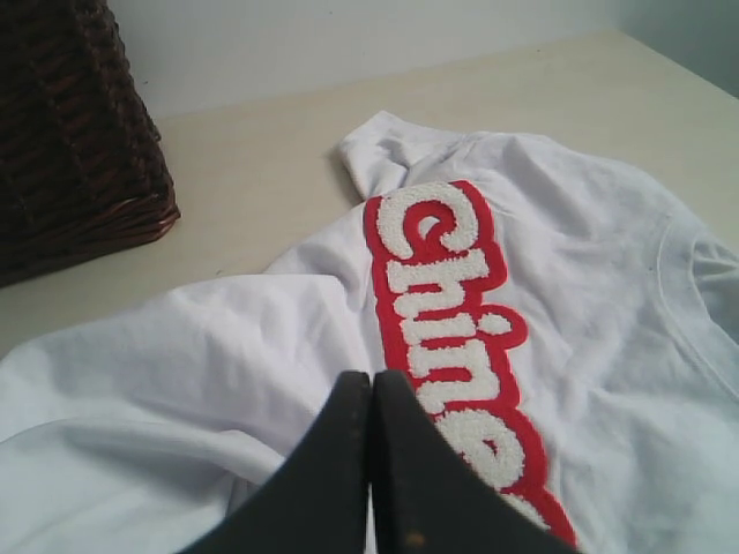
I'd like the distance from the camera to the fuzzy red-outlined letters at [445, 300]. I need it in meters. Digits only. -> 0.367
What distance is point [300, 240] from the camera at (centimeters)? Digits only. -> 44.6
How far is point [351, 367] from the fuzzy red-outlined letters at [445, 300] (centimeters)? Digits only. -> 8.1
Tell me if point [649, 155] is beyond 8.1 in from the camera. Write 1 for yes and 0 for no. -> 1
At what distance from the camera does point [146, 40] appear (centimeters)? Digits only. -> 59.0
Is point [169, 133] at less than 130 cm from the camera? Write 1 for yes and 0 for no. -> 1
